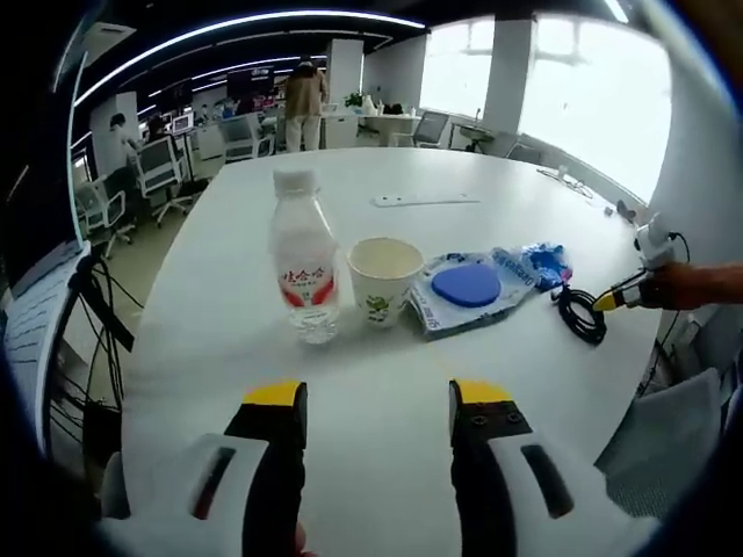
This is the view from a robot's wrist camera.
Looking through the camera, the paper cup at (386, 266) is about 26.3 centimeters away.
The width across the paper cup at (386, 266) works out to 6.2 centimeters.
